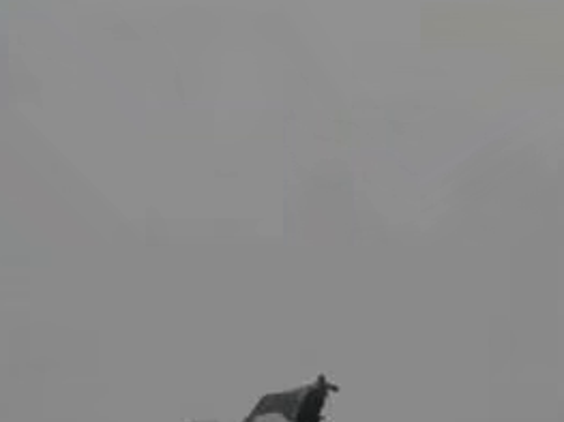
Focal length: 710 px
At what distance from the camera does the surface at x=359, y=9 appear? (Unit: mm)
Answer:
651 mm
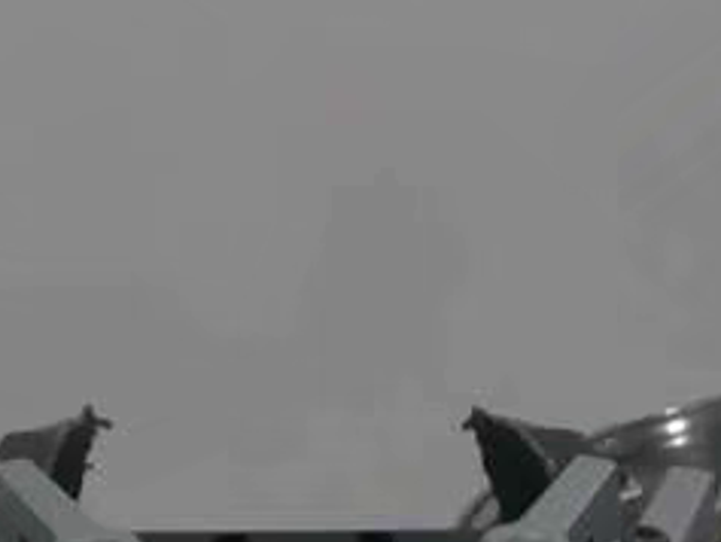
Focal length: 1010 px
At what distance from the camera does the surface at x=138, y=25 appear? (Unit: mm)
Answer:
563 mm
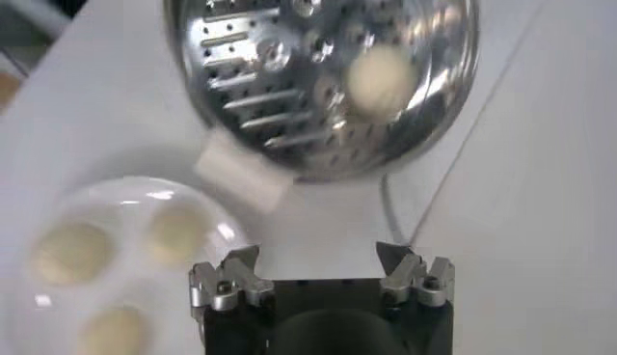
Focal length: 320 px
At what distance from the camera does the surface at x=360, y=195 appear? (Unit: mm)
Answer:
511 mm
